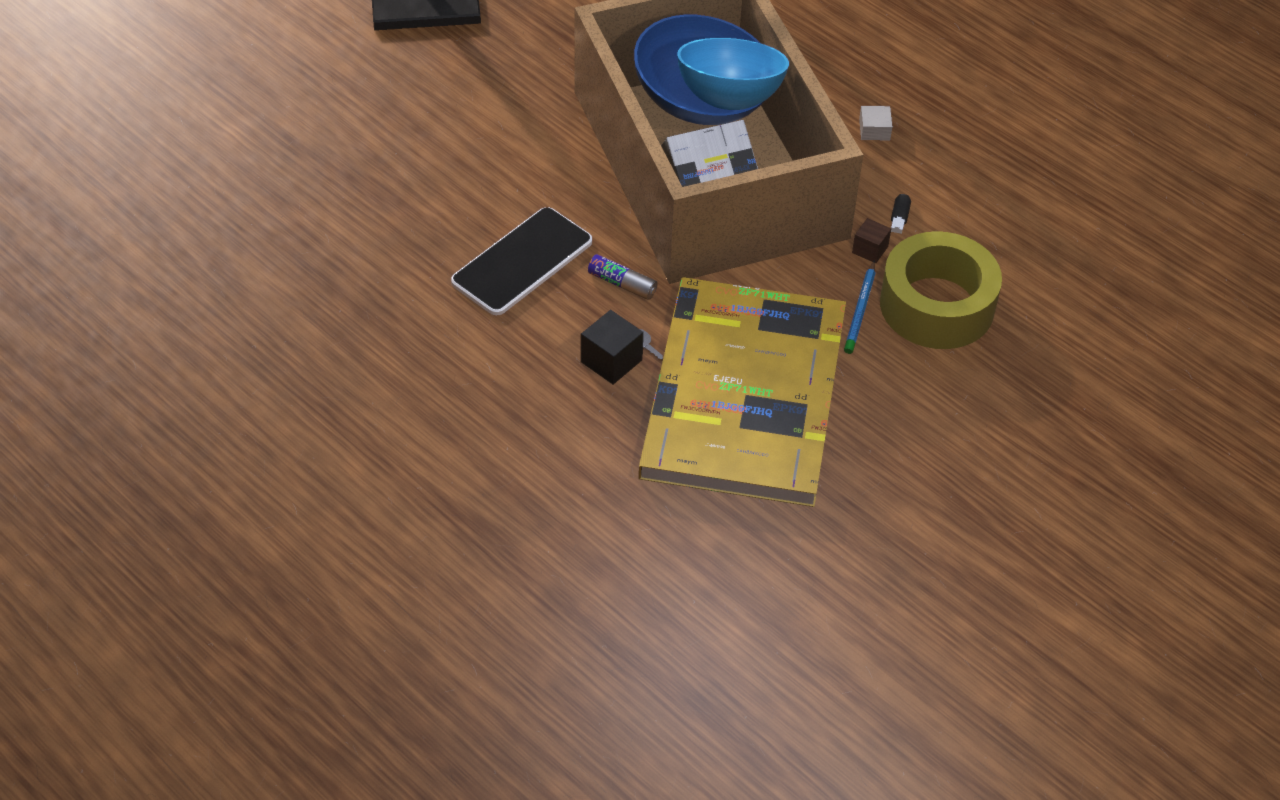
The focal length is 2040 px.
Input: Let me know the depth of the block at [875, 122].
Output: Around 7.2 feet.
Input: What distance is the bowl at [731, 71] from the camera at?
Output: Around 7.0 feet.
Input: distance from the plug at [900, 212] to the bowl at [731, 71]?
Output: Around 0.8 feet.
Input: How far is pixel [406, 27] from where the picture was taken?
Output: Around 7.5 feet.
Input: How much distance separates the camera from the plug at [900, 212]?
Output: Around 6.9 feet.
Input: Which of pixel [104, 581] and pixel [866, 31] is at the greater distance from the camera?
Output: Pixel [866, 31].
